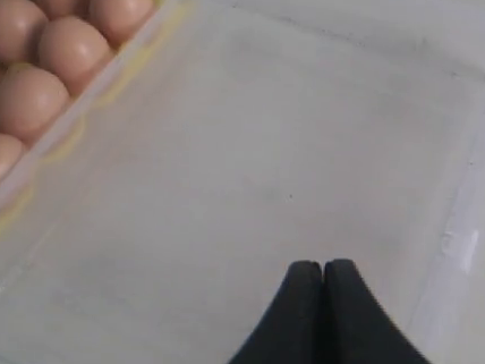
**Would you mind estimating how wide one of the eggs is?**
approximately 1.6 in

